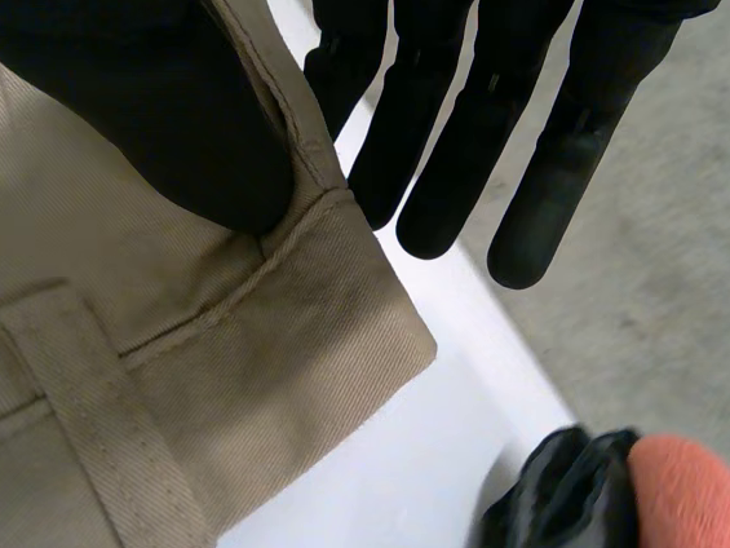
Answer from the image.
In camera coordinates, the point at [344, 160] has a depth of 467 millimeters.
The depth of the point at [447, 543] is 277 millimeters.
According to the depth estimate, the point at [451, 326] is 449 millimeters from the camera.
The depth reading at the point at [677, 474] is 234 millimeters.
